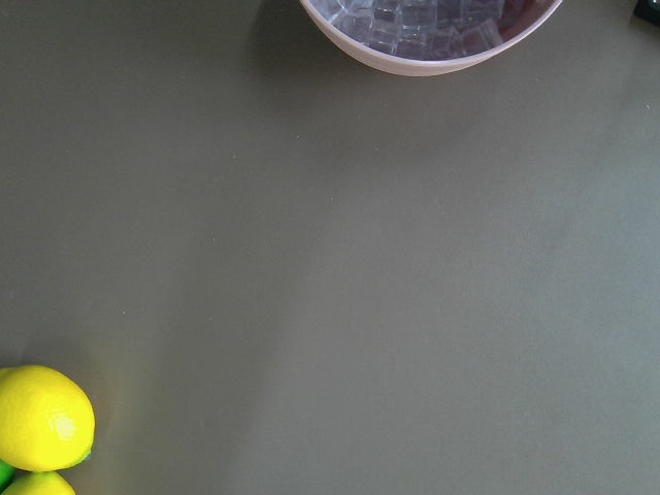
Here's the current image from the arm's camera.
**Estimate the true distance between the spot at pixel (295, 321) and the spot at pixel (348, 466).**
The distance of the spot at pixel (295, 321) from the spot at pixel (348, 466) is about 4.9 inches.

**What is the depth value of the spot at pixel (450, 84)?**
The spot at pixel (450, 84) lies at roughly 15.2 inches from the camera.

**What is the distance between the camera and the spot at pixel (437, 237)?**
Along the camera's viewing axis, the spot at pixel (437, 237) is 15.2 inches out.

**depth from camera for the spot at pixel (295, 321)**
From the lens, the spot at pixel (295, 321) is about 15.2 inches away.

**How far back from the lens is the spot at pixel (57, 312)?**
In this image, the depth of the spot at pixel (57, 312) is roughly 15.3 inches.

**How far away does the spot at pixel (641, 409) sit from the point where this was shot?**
The depth at the spot at pixel (641, 409) is 15.2 inches.

